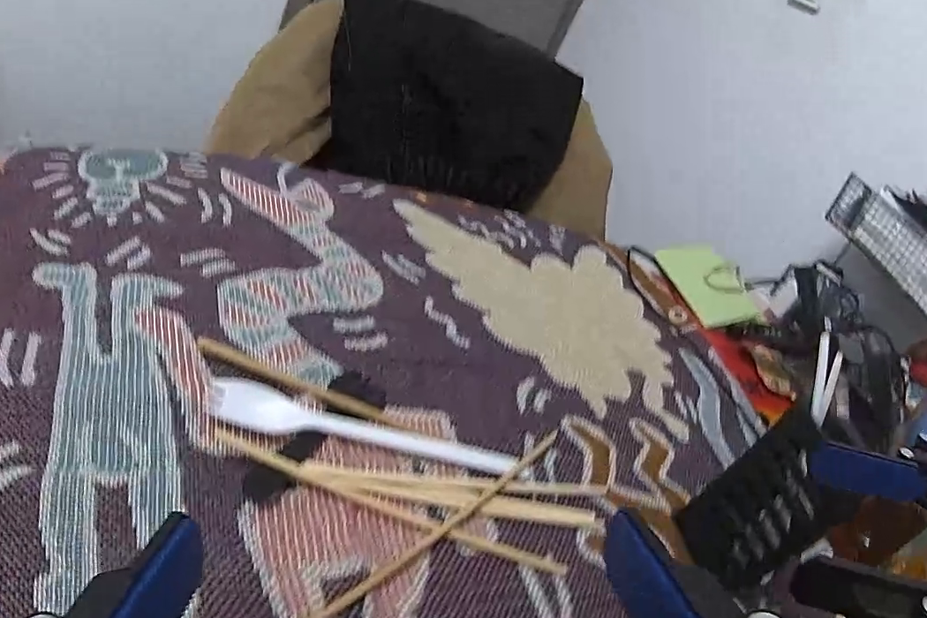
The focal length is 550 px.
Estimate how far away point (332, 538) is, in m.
0.235
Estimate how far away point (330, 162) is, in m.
0.556
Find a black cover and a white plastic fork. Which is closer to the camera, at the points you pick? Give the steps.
Black cover: pixel (452, 107), depth: about 54.2 cm
White plastic fork: pixel (251, 405), depth: about 25.8 cm
Comparison: 25.8 < 54.2
Closer: white plastic fork
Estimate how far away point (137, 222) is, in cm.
34.2
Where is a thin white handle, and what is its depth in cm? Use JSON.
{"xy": [437, 449], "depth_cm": 28.3}
